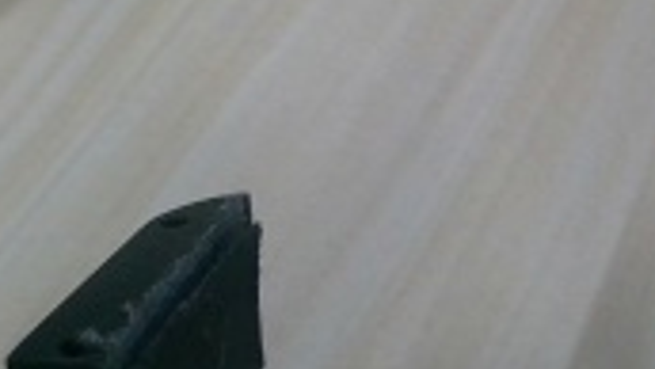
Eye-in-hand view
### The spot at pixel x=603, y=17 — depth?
17.7 cm

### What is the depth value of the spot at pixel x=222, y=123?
16.8 cm

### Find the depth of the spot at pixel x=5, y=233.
15.9 cm

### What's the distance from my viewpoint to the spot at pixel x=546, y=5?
18.0 cm

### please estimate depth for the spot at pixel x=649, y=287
14.4 cm

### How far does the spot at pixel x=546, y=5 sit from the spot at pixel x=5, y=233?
11.8 cm

